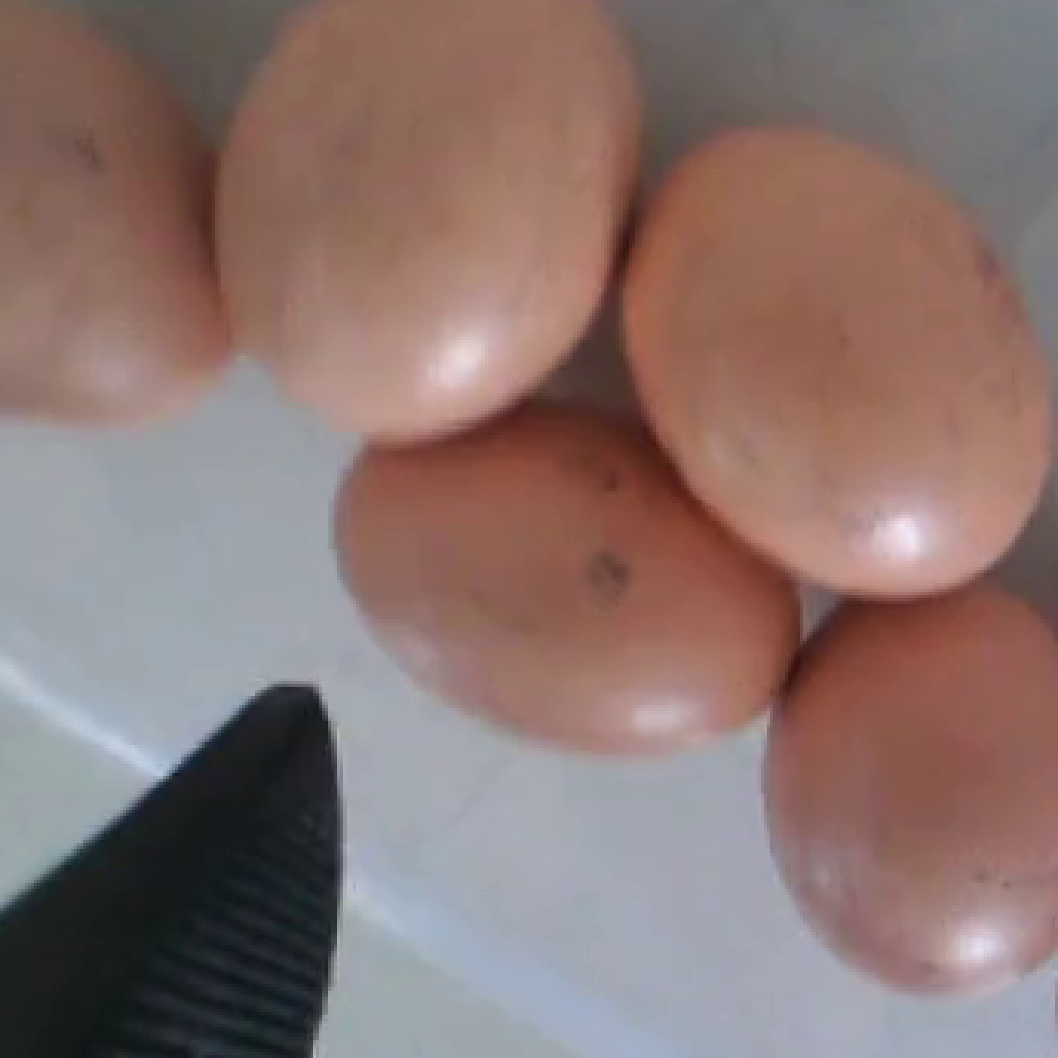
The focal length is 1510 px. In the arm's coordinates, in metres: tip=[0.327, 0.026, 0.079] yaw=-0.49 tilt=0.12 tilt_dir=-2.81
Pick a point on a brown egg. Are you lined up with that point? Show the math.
Brown egg: at (838, 366)
Going straight down, the gripper lands at: (740, 524)
Gap right in the picture ≈ 0.009 m
Gap up in the picture ≈ 0.021 m
Picture right, in the arm's axes = (cos(yaw), sin(yaw)) = (cos(-0.49), sin(-0.49)) = (0.882, -0.471)
Picture up, in the arm's axes = (-sin(yaw), cos(yaw)) = (0.471, 0.882)
Move = gap right × picture right + gap up × picture up = 0.009 × (0.882, -0.471) + 0.021 × (0.471, 0.882) = (0.018, 0.014) m
Target = tip + move = (0.327, 0.026) + (0.018, 0.014) = (0.345, 0.040) m
Distance to move = √(0.018² + 0.014²) = 0.023 m
Lined up (within 0.02 m)? 0.023 ≥ 0.02, so no
